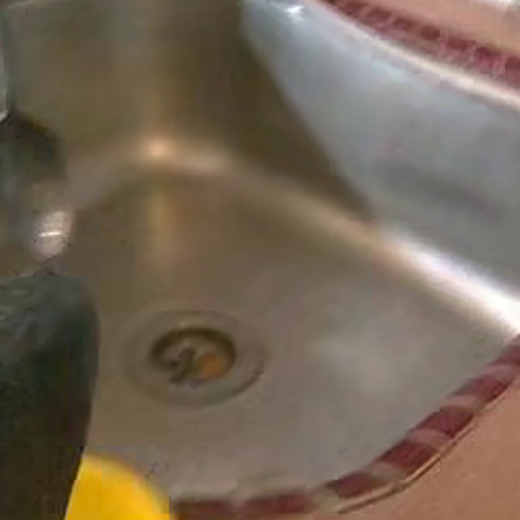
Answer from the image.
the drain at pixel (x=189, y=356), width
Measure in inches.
Probably around 3.1 inches.
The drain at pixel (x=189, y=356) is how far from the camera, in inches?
19.9 inches.
